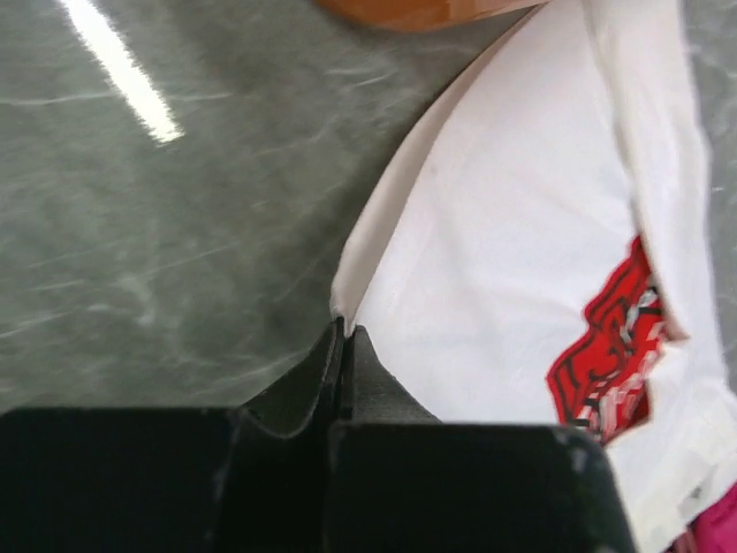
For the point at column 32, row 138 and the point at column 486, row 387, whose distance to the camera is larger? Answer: point at column 486, row 387
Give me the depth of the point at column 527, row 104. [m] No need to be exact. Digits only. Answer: 0.27
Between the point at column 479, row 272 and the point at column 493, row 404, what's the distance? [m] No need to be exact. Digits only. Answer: 0.09
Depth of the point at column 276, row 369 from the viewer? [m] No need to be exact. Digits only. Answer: 0.23
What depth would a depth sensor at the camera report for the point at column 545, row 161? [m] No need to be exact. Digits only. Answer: 0.28
